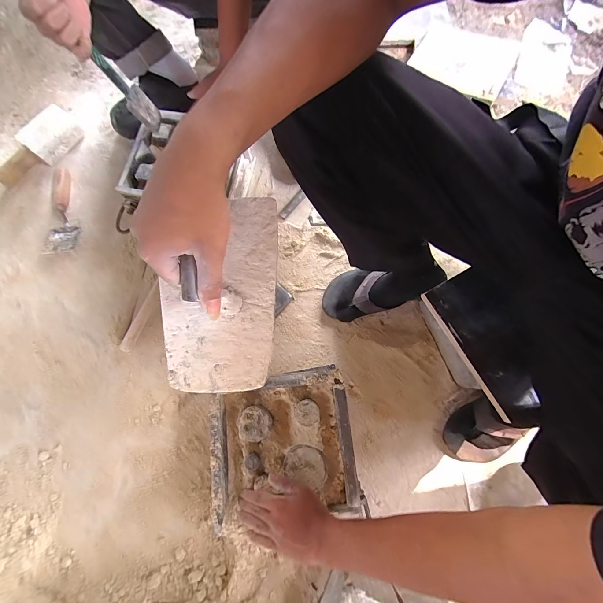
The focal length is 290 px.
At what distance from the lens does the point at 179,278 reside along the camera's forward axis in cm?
27.3

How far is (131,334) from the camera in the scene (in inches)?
25.64

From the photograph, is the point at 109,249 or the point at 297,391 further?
the point at 109,249

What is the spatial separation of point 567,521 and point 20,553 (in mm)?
872

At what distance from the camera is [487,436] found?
1.850 feet

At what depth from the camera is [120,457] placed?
60.4 centimetres

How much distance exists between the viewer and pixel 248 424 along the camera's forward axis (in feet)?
1.651

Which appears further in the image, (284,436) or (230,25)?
(230,25)

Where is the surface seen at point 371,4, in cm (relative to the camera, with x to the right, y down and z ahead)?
(5.7, -24.1, 23.6)

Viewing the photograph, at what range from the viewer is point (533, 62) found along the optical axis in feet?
2.737

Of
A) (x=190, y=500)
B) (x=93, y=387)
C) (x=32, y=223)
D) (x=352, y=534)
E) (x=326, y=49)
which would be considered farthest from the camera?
(x=32, y=223)

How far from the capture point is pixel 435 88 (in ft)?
1.116

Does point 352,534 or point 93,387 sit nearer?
point 352,534

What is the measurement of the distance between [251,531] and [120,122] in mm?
922

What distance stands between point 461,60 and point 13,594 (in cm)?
153.2

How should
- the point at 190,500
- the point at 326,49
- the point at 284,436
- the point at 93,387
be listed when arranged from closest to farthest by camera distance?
the point at 326,49
the point at 284,436
the point at 190,500
the point at 93,387

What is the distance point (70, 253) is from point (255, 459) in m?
0.651

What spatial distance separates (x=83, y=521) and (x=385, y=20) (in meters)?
0.914

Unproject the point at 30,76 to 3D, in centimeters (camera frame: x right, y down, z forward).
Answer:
(-77.3, -64.0, 82.8)

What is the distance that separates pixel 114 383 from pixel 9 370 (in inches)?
10.51

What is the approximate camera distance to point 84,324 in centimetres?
68.0

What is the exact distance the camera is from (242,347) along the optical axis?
0.346m

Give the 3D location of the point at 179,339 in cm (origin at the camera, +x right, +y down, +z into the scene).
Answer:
(-14.8, 4.6, 35.3)
